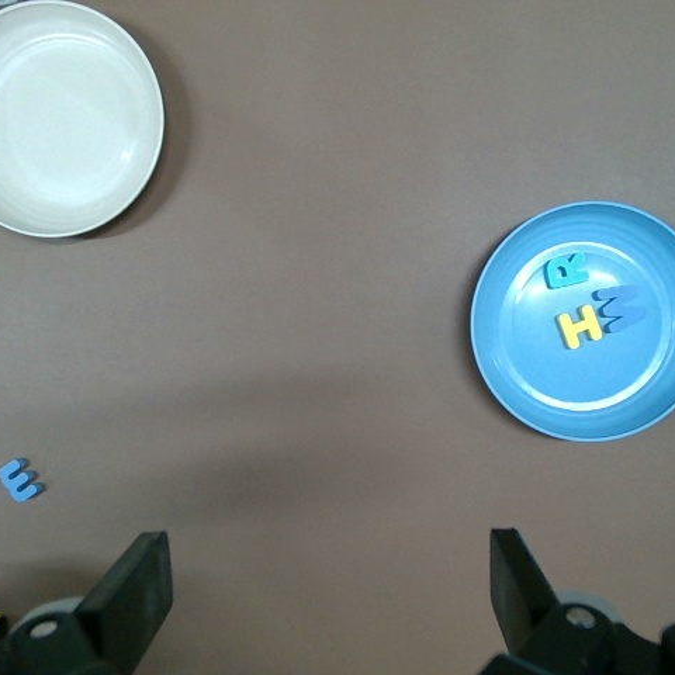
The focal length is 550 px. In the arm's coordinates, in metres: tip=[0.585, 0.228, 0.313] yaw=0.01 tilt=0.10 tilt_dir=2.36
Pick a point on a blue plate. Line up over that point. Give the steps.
Blue plate: at (594, 308)
Spot straight below the gripper: (378, 391)
Offset right in the image ≈ 0.186 m
Offset up in the image ≈ 0.071 m
Image right, in the arm's axes = (cos(yaw), sin(yaw)) = (cos(0.01), sin(0.01)) = (1.000, 0.010)
Image up, in the arm's axes = (-sin(yaw), cos(yaw)) = (-0.010, 1.000)
Move = offset right * image right + offset up * image up = 0.186 * (1.000, 0.010) + 0.071 * (-0.010, 1.000) = (0.185, 0.073) m
Target = tip + move = (0.585, 0.228) + (0.185, 0.073) = (0.770, 0.301) m
Distance to move = sqrt(0.185^2 + 0.073^2) = 0.199 m
Already lined up (within 0.02 m)? 0.199 >= 0.02, so no
